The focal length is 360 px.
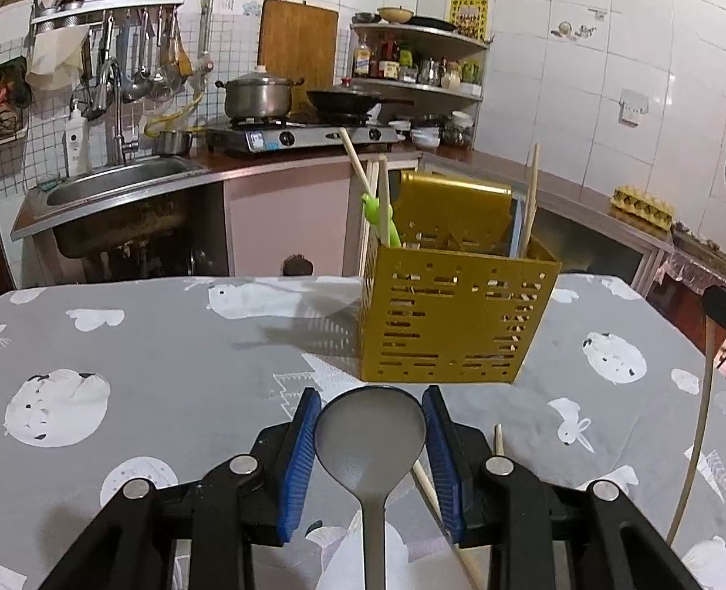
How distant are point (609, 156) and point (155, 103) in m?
2.01

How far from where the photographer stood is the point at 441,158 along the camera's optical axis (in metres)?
1.46

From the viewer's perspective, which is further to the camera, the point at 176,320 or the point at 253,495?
the point at 176,320

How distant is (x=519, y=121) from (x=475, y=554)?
198.3cm

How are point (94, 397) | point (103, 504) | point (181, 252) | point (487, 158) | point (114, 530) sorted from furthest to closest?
point (487, 158), point (181, 252), point (94, 397), point (103, 504), point (114, 530)

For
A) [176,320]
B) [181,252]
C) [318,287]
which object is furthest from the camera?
[181,252]

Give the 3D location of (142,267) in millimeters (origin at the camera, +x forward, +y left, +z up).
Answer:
(1083, 759, 101)

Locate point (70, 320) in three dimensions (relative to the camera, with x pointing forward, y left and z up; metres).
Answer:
(0.312, 0.333, -0.025)

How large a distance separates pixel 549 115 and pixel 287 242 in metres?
1.45

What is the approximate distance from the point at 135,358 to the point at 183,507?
289 mm

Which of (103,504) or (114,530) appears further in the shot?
(103,504)

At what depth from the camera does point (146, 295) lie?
373 millimetres

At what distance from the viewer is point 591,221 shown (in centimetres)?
108.1

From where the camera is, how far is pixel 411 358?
0.988 ft

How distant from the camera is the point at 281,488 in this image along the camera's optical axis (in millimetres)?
70

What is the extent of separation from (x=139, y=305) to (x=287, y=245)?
950mm

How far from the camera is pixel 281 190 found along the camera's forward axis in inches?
45.19

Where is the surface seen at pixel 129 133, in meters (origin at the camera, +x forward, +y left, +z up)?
(1.053, 0.873, 0.612)

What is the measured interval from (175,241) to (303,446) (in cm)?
140.9

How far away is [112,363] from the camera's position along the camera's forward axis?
0.914 ft

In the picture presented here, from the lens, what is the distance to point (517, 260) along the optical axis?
25.5 cm

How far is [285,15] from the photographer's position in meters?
1.27

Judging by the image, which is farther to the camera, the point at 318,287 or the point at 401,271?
the point at 318,287
